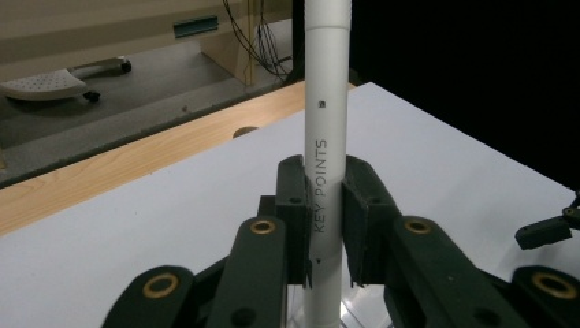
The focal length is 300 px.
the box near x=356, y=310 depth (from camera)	9.9 in
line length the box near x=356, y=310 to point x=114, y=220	9.8 in
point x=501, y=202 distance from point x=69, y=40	55.4 in
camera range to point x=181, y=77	68.3 in
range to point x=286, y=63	73.2 in
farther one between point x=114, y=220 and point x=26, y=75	point x=26, y=75
